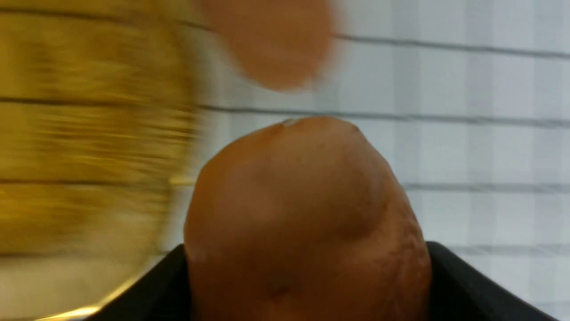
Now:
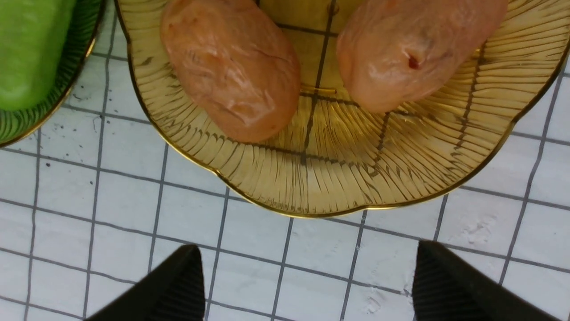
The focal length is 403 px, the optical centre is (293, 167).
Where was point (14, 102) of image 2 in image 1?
out of view
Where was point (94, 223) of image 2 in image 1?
out of view
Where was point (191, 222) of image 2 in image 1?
out of view
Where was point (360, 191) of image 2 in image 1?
out of view
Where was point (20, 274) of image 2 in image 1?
out of view
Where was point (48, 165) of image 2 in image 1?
out of view
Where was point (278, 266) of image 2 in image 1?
out of view
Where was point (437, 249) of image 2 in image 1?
on the gripper
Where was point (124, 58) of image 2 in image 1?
out of view
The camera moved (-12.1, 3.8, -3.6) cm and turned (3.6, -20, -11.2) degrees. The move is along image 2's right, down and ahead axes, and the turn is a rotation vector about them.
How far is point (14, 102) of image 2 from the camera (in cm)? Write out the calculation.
Same point in image 1: out of view, so can't triangulate
Estimated depth: about 25.3 cm
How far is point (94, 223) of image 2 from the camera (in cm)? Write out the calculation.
Same point in image 1: out of view, so can't triangulate
Estimated depth: about 30.4 cm
